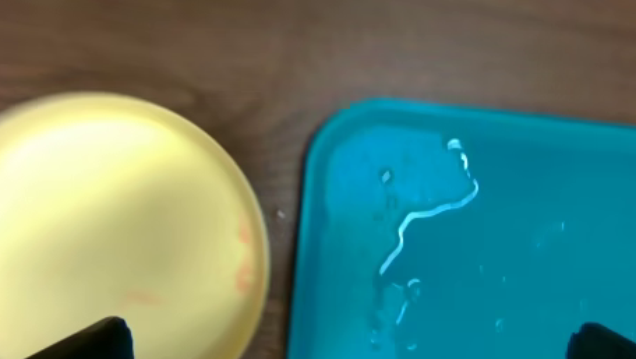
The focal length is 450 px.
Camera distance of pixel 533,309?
Approx. 29.4 cm
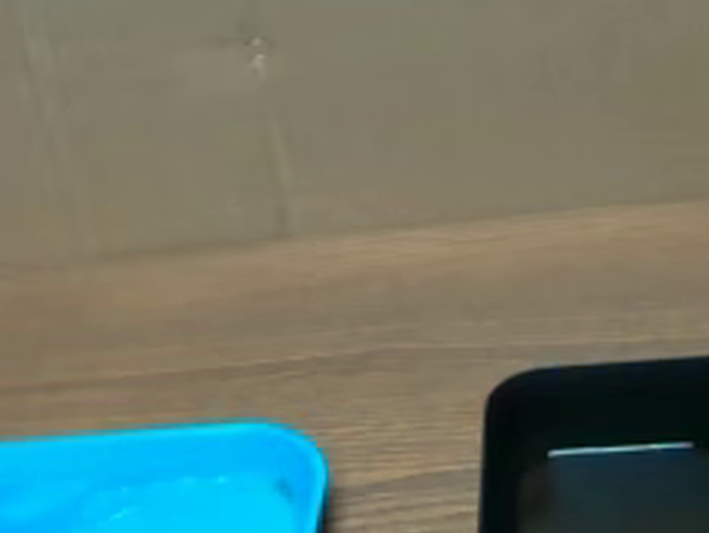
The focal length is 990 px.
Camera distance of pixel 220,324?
Approx. 57.4 cm
